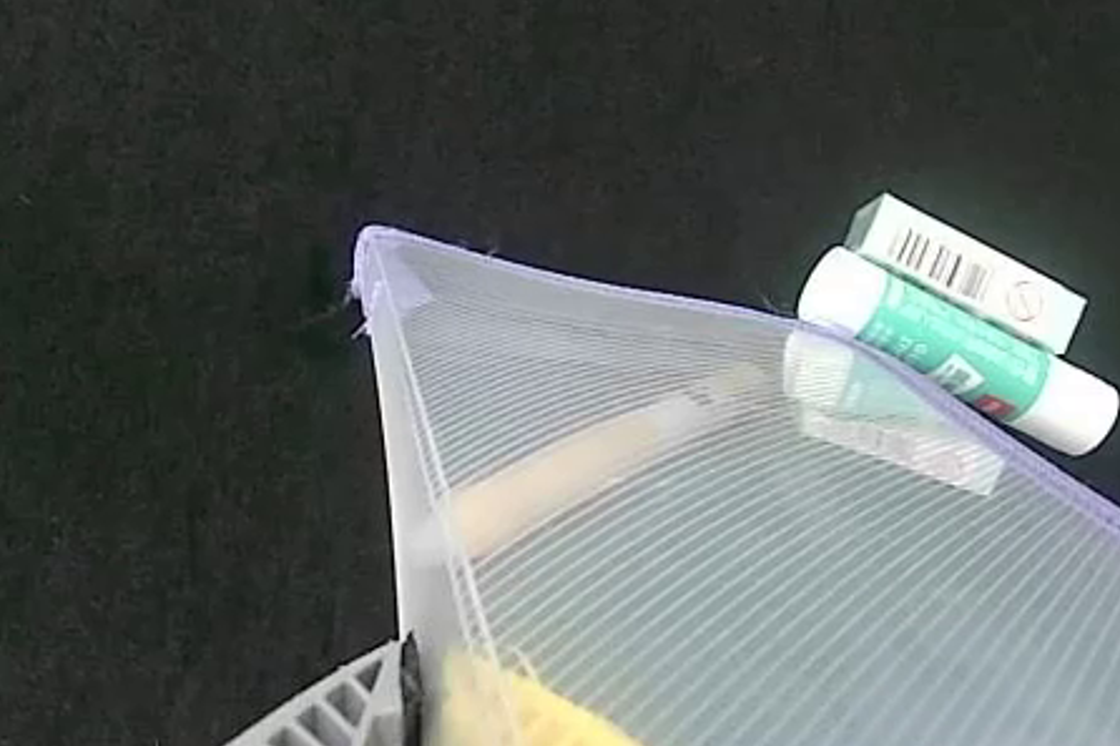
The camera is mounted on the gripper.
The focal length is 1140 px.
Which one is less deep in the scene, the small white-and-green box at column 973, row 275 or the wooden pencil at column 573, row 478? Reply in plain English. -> It looks like the wooden pencil is nearer.
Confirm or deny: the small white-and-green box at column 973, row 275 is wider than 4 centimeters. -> no
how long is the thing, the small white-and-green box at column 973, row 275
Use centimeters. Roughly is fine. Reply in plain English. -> Approximately 6 centimeters.
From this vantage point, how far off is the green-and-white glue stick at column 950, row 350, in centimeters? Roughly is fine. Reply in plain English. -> 29 centimeters or so.
